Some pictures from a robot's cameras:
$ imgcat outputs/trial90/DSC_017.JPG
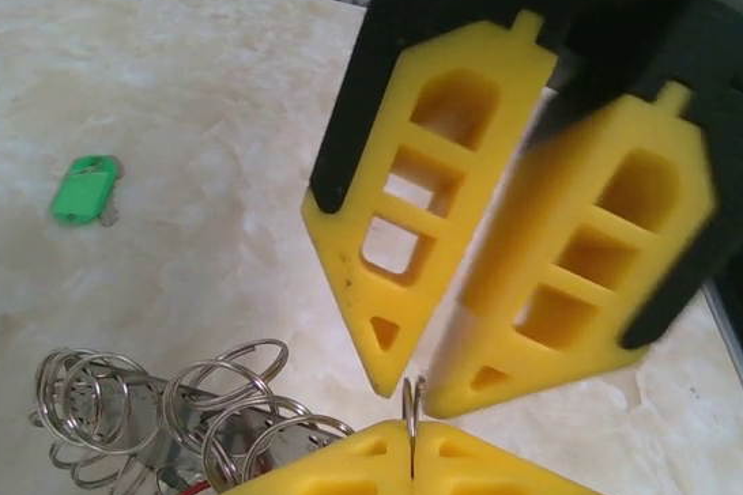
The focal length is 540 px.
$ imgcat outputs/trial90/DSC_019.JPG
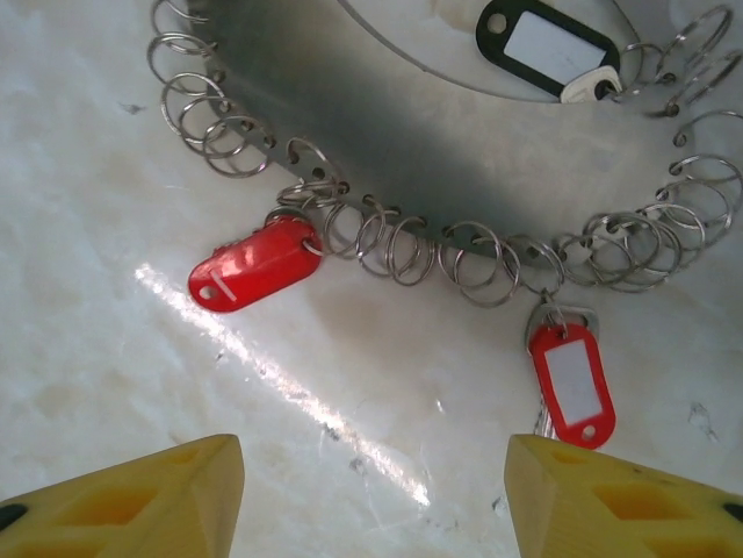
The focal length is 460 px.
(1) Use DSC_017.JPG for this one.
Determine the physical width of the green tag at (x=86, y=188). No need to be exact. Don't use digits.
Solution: three centimetres
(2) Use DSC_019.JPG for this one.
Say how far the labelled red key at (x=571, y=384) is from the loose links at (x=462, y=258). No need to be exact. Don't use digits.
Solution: six centimetres
